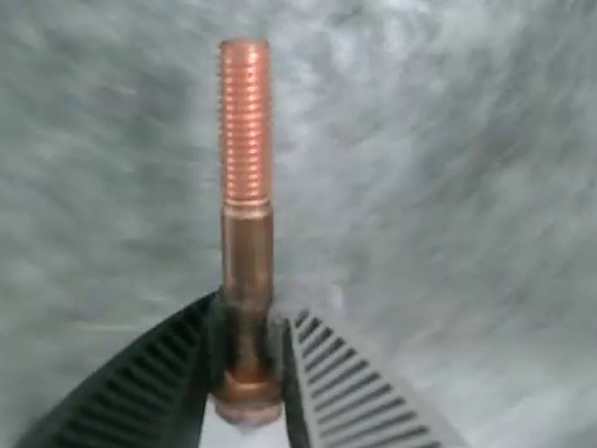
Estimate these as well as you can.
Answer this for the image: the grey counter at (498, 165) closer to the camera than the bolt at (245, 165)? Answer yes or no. no
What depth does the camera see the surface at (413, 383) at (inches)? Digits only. 6.4
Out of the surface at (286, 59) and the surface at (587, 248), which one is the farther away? surface at (587, 248)
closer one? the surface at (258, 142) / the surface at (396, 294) surface at (258, 142)
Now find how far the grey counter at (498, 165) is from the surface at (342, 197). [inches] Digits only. 1.4
